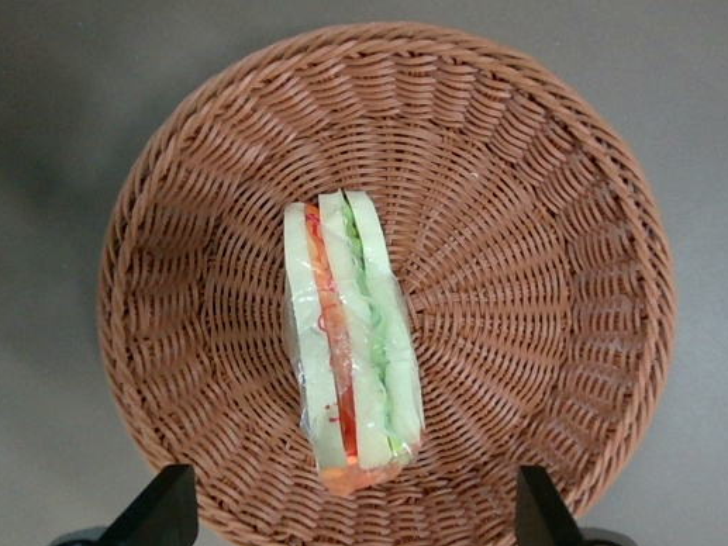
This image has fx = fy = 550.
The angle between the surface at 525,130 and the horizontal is 60 deg.
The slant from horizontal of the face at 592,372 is 62 deg.
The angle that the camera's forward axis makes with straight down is 7 deg.
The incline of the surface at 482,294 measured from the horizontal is 5 deg.
